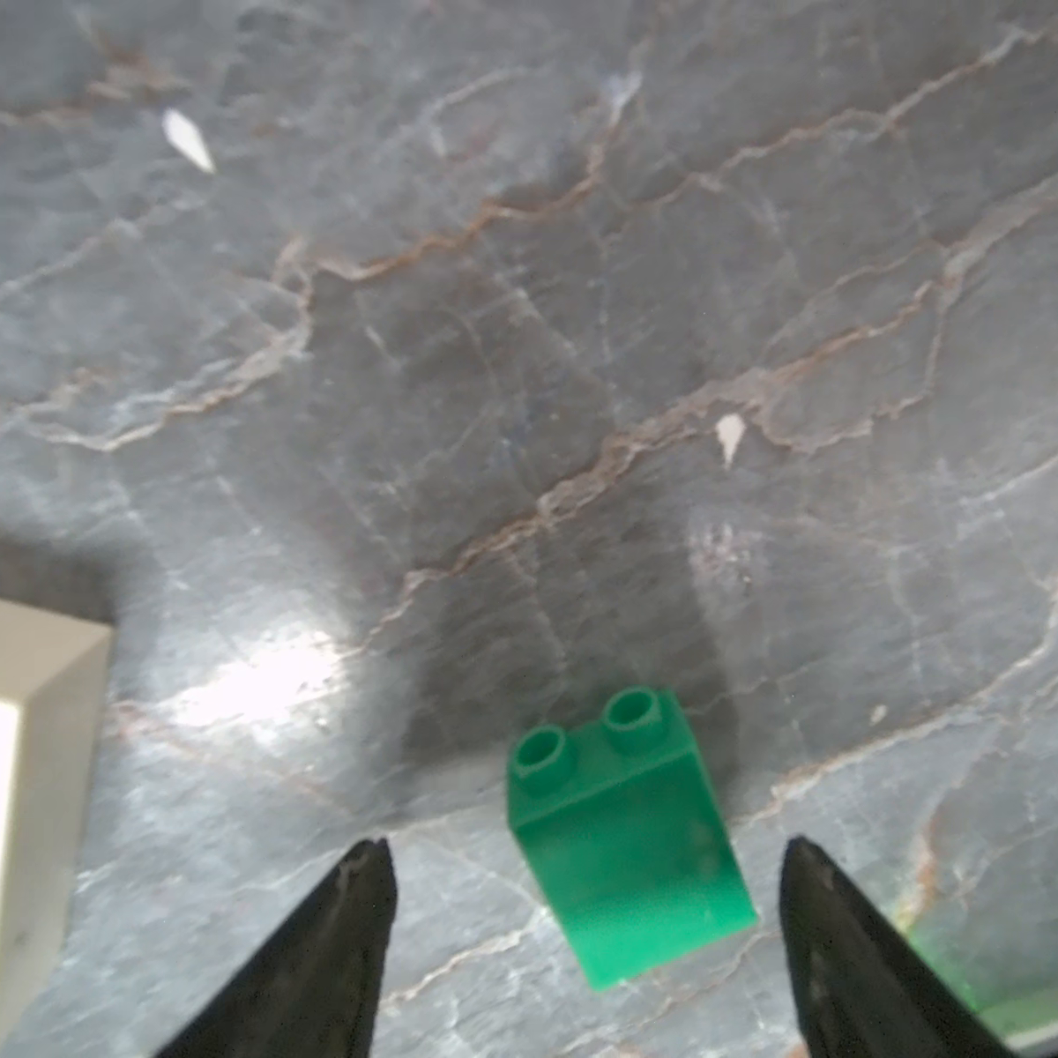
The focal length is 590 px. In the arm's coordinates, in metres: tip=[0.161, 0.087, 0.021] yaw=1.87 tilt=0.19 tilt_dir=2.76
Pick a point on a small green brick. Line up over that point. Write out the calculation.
Small green brick: pixel (629, 835)
Spot straight below the gripper: (599, 867)
Offset right in the image ≈ 0.004 m
Offset up in the image ≈ 0.006 m
Image right, in the arm's axes = (cos(yaw), sin(yaw)) = (cos(1.87), sin(1.87)) = (-0.295, 0.956)
Image up, in the arm's axes = (-sin(yaw), cos(yaw)) = (-0.956, -0.295)
Move = offset right × image right + offset up × image up = 0.004 × (-0.295, 0.956) + 0.006 × (-0.956, -0.295) = (-0.007, 0.002) m
Goal = tip + move = (0.161, 0.087) + (-0.007, 0.002) = (0.154, 0.089) m
Distance to move = √((-0.007)² + 0.002²) = 0.007 m
Lined up before moving (within 0.02 m)? 0.007 < 0.02, so yes
